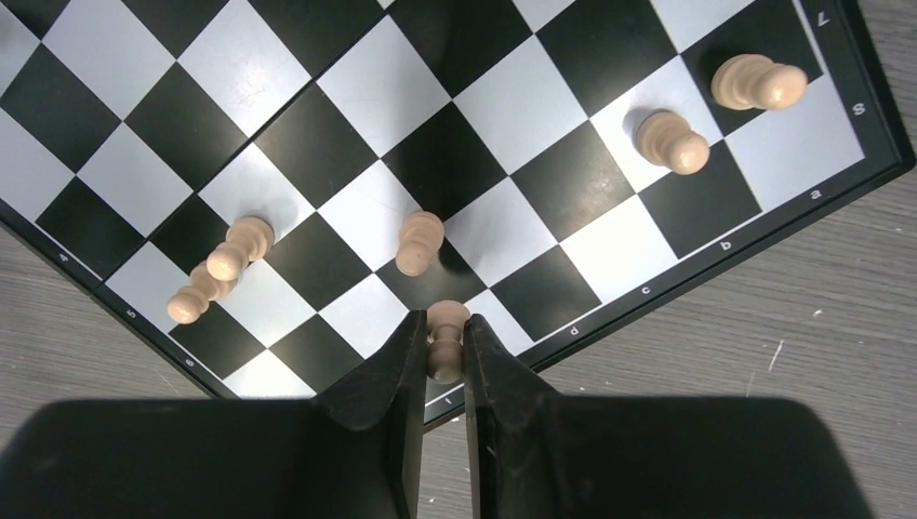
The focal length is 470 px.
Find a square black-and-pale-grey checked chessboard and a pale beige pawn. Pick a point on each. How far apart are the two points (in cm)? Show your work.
Square black-and-pale-grey checked chessboard: pixel (326, 116), depth ≈ 15.5 cm
Pale beige pawn: pixel (756, 83), depth ≈ 12.4 cm
Offset in the image plane ≈ 12.3 cm
Depth offset = 15.5 − 12.4 = 3.1 cm
Straight-line distance = √(offset in the image plane² + depth offset²) = √(12.3² + 3.1²) = 12.7 cm
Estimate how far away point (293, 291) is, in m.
0.187
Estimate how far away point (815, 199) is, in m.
0.157
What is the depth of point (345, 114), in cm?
15.4
